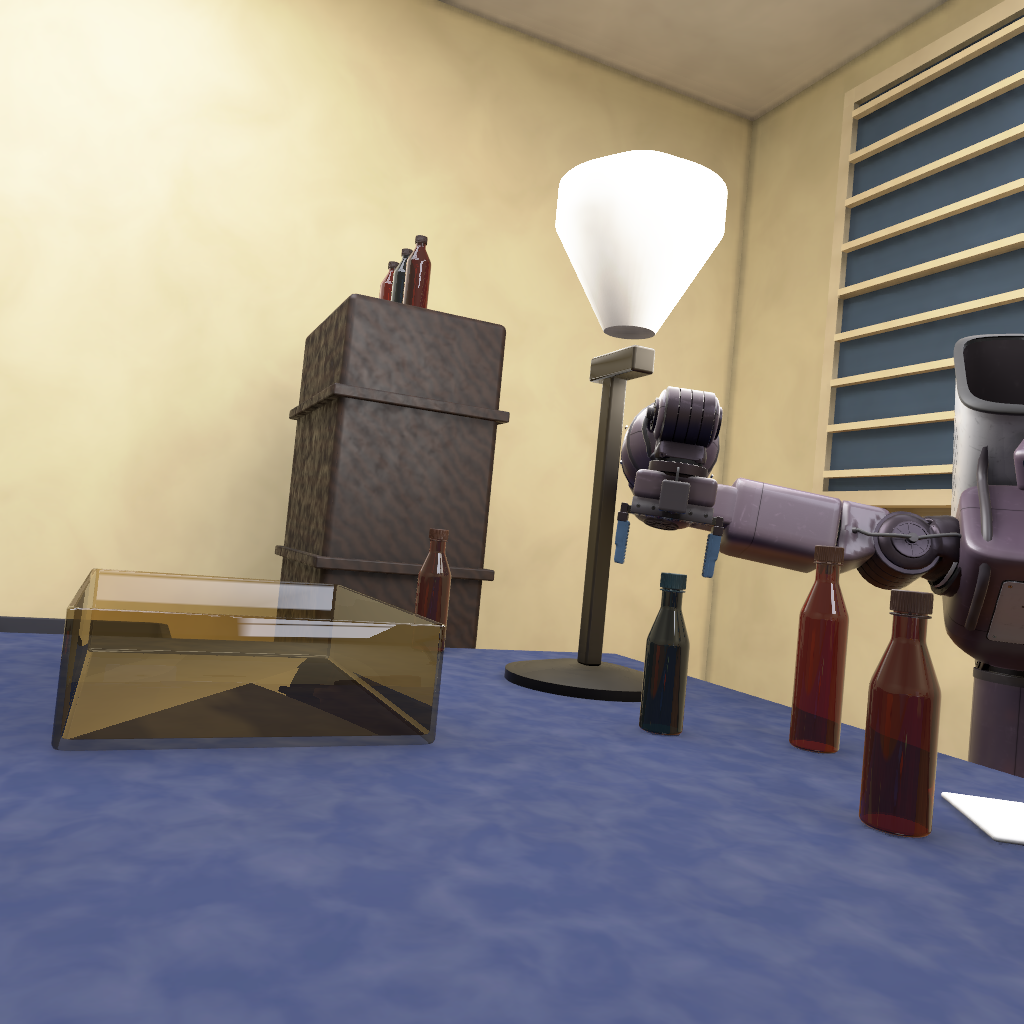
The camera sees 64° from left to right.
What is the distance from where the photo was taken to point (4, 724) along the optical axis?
2.457 ft

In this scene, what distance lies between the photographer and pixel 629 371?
48.49 inches

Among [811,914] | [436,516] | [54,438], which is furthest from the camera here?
[54,438]

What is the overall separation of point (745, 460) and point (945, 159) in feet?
4.519

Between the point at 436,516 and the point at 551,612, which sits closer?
the point at 436,516

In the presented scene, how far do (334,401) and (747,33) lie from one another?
2.337m

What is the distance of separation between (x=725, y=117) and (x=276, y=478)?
259.4cm

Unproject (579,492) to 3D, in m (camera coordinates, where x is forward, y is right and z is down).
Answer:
(3.427, 0.281, -0.081)

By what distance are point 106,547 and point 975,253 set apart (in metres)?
2.887

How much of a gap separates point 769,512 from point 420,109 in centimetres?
251.2

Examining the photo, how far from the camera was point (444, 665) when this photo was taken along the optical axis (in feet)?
4.370

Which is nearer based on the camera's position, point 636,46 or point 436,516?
point 436,516

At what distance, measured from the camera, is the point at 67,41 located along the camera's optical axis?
8.627ft

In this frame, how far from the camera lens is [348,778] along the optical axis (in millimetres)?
686

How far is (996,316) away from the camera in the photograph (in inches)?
97.40

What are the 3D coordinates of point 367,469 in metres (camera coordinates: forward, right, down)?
(2.081, -0.366, -0.108)

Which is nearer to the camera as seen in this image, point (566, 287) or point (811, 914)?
point (811, 914)

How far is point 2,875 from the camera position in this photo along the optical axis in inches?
17.80

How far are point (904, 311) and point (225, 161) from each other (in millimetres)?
2376

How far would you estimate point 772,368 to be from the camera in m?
3.510

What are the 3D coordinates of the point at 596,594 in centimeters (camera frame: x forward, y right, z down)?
(127.1, 13.1, 12.8)

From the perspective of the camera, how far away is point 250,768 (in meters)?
0.688

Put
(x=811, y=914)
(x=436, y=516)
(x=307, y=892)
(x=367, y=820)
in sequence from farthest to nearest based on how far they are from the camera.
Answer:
(x=436, y=516) > (x=367, y=820) > (x=811, y=914) > (x=307, y=892)
